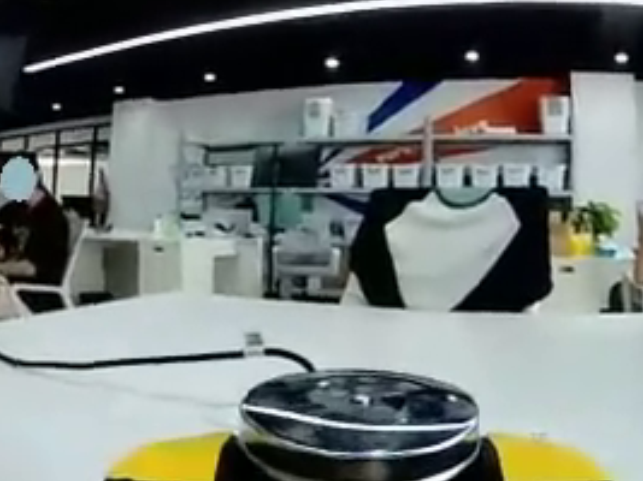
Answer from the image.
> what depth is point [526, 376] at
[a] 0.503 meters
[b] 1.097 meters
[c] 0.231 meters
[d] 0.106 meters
a
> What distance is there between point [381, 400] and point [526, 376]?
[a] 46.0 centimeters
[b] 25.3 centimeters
a
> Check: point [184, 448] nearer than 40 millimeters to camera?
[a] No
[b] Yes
a
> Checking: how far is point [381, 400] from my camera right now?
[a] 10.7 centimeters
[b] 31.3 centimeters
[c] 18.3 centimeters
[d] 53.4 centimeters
a
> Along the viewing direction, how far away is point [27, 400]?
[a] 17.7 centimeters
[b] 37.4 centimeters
b
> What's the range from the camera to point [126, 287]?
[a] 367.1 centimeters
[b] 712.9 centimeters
a
